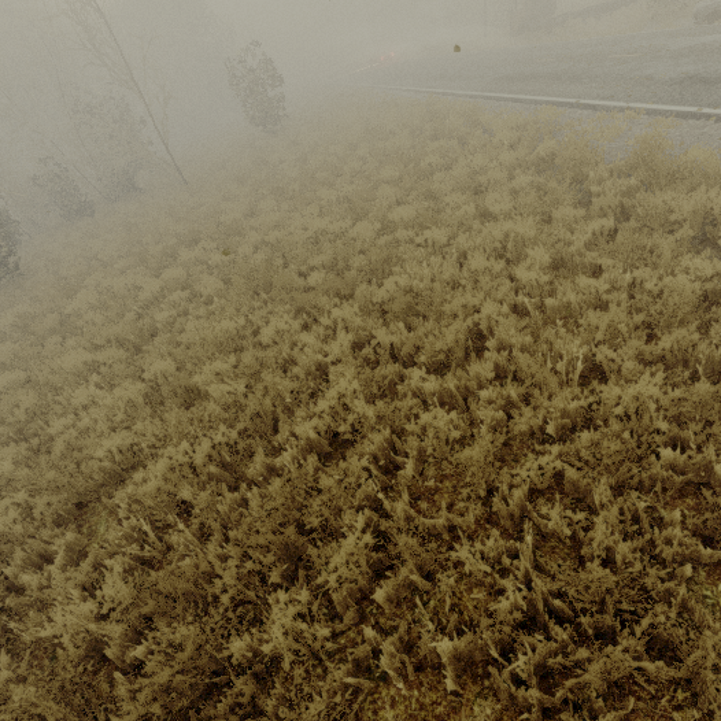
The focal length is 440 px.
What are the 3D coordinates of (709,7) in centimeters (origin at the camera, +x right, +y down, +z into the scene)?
(1281, -1297, 1498)

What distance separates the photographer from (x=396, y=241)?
9.12 metres

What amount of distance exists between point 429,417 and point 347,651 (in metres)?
2.08

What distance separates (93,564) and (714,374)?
678 centimetres

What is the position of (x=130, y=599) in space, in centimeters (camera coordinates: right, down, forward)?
(-207, 217, 419)

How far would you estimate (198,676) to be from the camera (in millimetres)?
3519

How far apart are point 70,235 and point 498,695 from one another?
78.9 ft

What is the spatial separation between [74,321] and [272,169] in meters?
11.8

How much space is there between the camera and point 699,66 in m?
10.8

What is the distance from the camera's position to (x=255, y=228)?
42.8 feet

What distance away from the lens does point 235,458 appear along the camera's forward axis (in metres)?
5.53

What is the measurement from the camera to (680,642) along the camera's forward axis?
282 centimetres

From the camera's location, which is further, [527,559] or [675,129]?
[675,129]

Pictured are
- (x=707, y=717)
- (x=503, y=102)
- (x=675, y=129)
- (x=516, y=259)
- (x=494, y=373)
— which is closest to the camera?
(x=707, y=717)

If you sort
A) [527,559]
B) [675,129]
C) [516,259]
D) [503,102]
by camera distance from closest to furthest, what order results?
1. [527,559]
2. [516,259]
3. [675,129]
4. [503,102]

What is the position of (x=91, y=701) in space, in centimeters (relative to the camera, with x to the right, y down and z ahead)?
(-210, 267, 366)

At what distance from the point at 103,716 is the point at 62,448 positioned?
3966 millimetres

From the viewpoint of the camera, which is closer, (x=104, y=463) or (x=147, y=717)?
(x=147, y=717)

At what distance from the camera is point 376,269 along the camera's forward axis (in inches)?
335

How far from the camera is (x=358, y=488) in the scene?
4443mm

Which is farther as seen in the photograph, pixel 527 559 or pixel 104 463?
pixel 104 463
